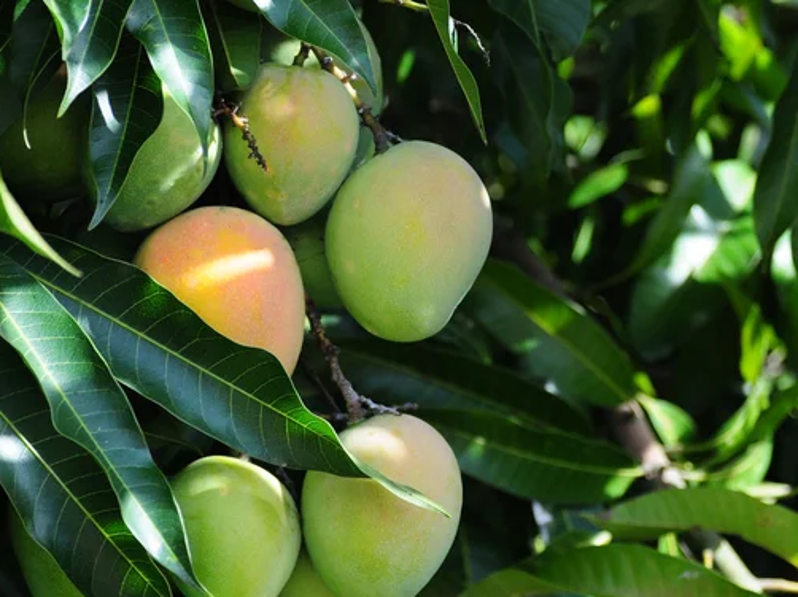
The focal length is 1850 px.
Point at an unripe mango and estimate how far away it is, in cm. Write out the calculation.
Position in the image: (409, 240)
Edges: (382, 337), (433, 143)
Size in the image = √((433 - 382)² + (337 - 143)²) = 201 px
True size ≈ 10.2 cm
Distance from the camera = focal length · true size / size in the image = 1850 · 10.2 / 201 = 93.9 cm
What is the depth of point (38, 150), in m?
0.902
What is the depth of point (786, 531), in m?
1.121
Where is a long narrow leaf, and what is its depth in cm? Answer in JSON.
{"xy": [75, 392], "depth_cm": 81.6}
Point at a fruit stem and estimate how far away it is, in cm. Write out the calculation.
Position in the image: (358, 102)
Edges: (317, 46), (390, 148)
Size in the image = √((390 - 317)² + (148 - 46)²) = 125 px
True size ≈ 6.7 cm
Distance from the camera = focal length · true size / size in the image = 1850 · 6.7 / 125 = 99.2 cm
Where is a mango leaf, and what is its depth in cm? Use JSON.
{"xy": [194, 365], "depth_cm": 86.4}
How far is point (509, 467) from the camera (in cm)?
118.2
